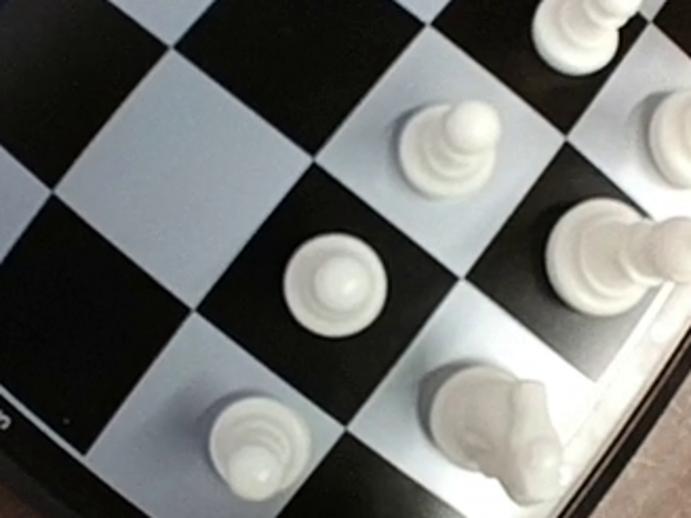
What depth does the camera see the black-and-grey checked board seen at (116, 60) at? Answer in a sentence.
The camera is separated from the black-and-grey checked board seen at (116, 60) by 4.5 inches.
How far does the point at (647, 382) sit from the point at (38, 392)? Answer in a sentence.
A straight line from the point at (38, 392) to the point at (647, 382) would be 4.2 inches long.
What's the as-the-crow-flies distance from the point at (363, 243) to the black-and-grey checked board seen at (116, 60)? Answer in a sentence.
Measured point to point, the point at (363, 243) and the black-and-grey checked board seen at (116, 60) are 2.1 inches apart.
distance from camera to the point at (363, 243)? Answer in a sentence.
The z-distance from the camera to the point at (363, 243) is 4.4 inches.
